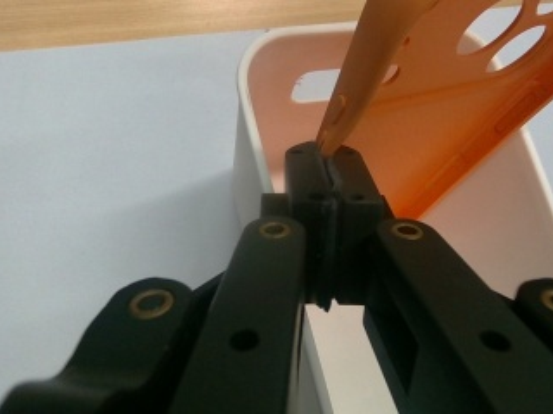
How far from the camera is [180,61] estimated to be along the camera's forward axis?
21.5 centimetres

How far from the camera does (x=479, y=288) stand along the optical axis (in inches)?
2.45

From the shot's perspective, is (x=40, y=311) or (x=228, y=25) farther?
(x=228, y=25)

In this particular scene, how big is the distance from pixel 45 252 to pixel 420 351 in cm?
17.3

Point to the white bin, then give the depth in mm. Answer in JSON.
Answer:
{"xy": [251, 111], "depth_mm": 109}

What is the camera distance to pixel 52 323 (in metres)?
0.168

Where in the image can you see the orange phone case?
(446,95)

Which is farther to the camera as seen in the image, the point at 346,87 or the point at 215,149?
the point at 215,149

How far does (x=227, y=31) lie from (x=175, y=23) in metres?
0.034

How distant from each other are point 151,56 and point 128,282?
0.125 meters

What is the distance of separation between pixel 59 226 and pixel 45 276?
2.3 cm

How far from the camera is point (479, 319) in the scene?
0.182 feet

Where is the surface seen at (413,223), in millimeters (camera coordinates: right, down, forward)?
(31, 4, 83)

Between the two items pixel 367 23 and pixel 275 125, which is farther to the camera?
pixel 275 125

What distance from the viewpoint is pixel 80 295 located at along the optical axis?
17.3cm

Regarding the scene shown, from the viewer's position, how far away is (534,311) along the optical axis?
0.059 m

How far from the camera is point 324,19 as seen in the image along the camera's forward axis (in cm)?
27.0

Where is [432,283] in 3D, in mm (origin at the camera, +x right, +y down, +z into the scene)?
(27, 13, 64)

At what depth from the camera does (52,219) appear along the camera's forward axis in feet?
0.592
